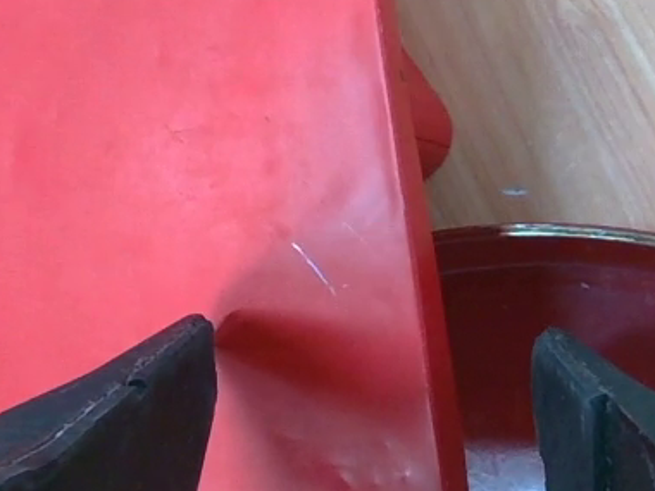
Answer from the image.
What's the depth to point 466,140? 19.5 cm
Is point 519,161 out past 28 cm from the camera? No
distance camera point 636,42 17.4 cm
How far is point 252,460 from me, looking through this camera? 15.0 cm
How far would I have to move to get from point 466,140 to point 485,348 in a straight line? 5.6 cm
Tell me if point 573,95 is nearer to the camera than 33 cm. Yes
